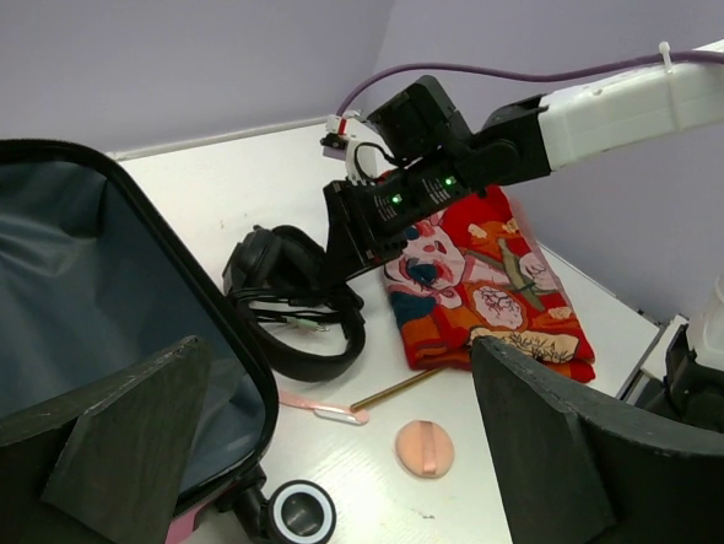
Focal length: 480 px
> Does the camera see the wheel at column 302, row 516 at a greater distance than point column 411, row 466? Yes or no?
No.
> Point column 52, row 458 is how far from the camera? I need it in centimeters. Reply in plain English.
From the lens, point column 52, row 458 is about 7.2 cm away.
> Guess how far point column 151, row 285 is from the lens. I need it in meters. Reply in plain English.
Along the camera's viewing axis, point column 151, row 285 is 0.458 m out.
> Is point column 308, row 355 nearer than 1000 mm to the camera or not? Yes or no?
Yes.
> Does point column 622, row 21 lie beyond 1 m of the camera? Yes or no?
No.
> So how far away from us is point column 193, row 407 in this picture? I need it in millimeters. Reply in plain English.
Measured from the camera, point column 193, row 407 is 132 mm away.
